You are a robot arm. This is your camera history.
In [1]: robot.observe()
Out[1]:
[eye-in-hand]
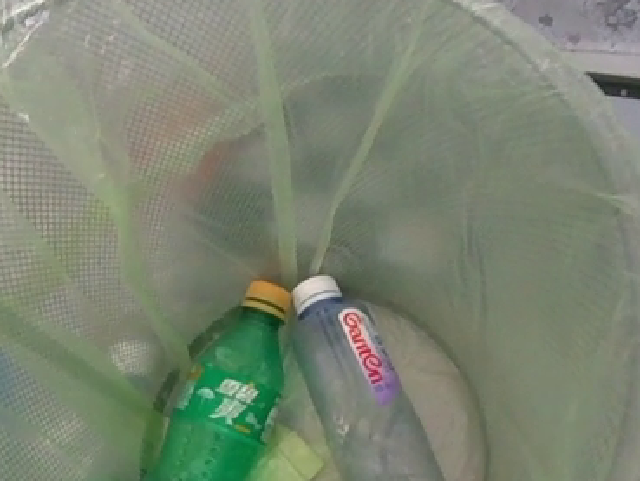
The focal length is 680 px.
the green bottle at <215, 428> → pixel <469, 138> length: 232mm.
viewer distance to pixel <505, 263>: 273mm.
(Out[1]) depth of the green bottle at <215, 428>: 392mm.
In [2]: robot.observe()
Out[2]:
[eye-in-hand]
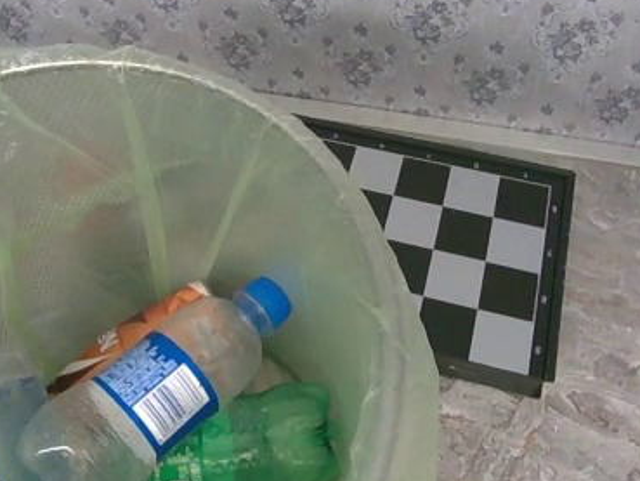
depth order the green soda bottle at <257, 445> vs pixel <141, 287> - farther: Pixel <141, 287>.
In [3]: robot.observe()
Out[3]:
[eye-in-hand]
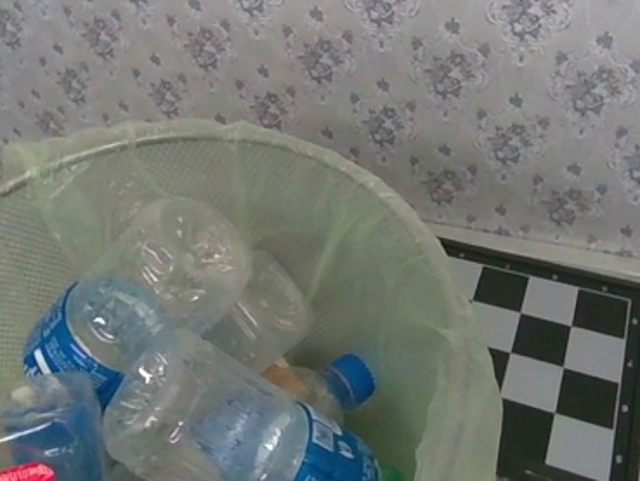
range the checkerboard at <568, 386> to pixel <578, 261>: 183mm.
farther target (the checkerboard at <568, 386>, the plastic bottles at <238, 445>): The checkerboard.
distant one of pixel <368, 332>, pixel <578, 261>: Pixel <578, 261>.
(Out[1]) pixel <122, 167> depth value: 312mm.
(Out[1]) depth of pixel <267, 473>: 419mm.
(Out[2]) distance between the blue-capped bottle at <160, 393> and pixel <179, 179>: 107mm.
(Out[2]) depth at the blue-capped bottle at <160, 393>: 336mm.
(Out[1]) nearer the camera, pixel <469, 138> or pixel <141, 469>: Pixel <469, 138>.
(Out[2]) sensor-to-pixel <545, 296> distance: 496mm.
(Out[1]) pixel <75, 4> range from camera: 248mm.
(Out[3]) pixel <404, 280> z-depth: 307mm.
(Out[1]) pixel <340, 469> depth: 394mm.
